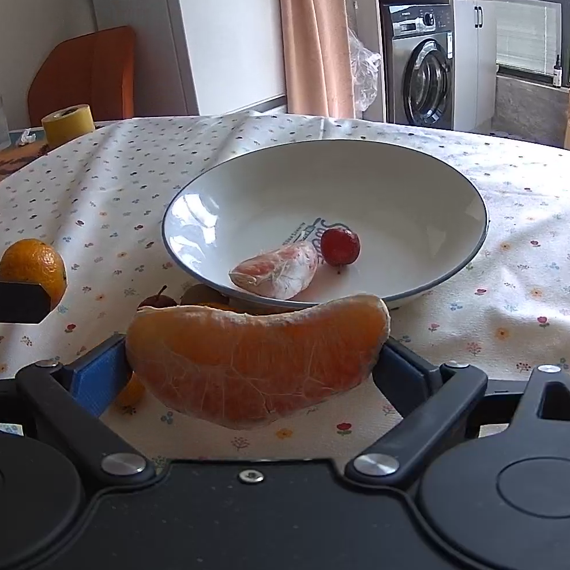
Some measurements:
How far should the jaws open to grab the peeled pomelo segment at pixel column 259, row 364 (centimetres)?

3.2 cm

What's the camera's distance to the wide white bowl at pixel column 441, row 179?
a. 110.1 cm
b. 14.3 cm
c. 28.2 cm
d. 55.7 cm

c.

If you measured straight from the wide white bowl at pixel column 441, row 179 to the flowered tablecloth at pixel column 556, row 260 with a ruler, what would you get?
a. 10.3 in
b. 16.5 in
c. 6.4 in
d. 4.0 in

d.

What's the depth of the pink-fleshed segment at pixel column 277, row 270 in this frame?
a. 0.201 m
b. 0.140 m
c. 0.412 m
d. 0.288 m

a.

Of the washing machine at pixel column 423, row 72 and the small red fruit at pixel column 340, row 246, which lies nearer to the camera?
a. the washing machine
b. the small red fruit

b.

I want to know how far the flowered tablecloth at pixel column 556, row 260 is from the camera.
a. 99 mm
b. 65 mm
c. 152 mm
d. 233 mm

d.

